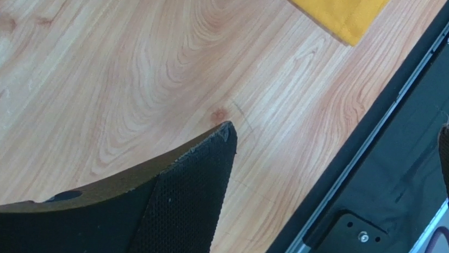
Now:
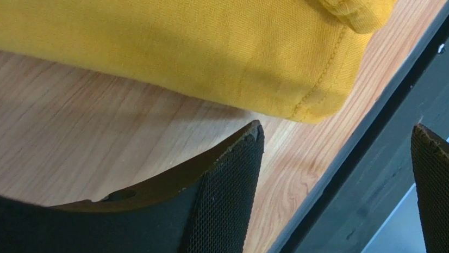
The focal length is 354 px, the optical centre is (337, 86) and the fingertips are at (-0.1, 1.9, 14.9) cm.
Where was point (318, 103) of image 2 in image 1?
[352, 26]
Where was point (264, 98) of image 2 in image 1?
[327, 13]
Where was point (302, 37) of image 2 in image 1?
out of view
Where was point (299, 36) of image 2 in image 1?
out of view
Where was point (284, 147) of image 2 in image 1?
[343, 63]
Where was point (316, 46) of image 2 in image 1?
out of view
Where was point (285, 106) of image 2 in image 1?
[336, 23]
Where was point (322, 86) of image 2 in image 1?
[354, 15]
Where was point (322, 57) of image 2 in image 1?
[354, 1]
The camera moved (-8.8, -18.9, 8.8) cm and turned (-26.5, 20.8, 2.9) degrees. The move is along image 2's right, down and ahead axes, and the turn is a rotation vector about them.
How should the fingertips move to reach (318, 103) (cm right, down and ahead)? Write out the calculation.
In image 1: (352, 26)
Lens distortion: small
Corrected for the turn = (352, 26) rotated by (26.5, -20.8, -2.9) degrees = (195, -182)
Disparity in y = -182 - 103 = -285 px
Pixels from centre = -182 - 86 = -268 px
Depth = (focal length * move down - pixels from centre * move ahead) / disparity = (354 * (-18.9) - (-268) * 8.8) / (-285) = (-6690.6 - (-2358.4)) / (-285) = -4332.2 / (-285) = 15.2 cm
Right of the camera = (x - centre x) * depth / focal length = (318 - 337) * 15.2 / 354 = -0.8 cm
Down from the camera = (y - centre y) * depth / focal length = (103 - 86) * 15.2 / 354 = 0.7 cm
Offset = (right, down, depth) - fingertips = (-0.8, 0.7, 15.2) - (-0.1, 1.9, 14.9) = (-0.7, -1.2, 0.3) cm
Is that point where the fingertips would close? maybe
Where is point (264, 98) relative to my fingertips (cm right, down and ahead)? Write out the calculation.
In image 1: (327, 13)
Lens distortion: small
Corrected for the turn = (327, 13) rotated by (26.5, -20.8, -2.9) degrees = (156, -208)
Disparity in y = -208 - 98 = -306 px
Pixels from centre = -208 - 86 = -294 px
Depth = (focal length * move down - pixels from centre * move ahead) / disparity = (354 * (-18.9) - (-294) * 8.8) / (-306) = (-6690.6 - (-2587.2)) / (-306) = -4103.4 / (-306) = 13.4 cm
Right of the camera = (x - centre x) * depth / focal length = (264 - 337) * 13.4 / 354 = -2.8 cm
Down from the camera = (y - centre y) * depth / focal length = (98 - 86) * 13.4 / 354 = 0.5 cm
Offset = (right, down, depth) - fingertips = (-2.8, 0.5, 13.4) - (-0.1, 1.9, 14.9) = (-2.7, -1.4, -1.5) cm
Is that point where the fingertips would close? no
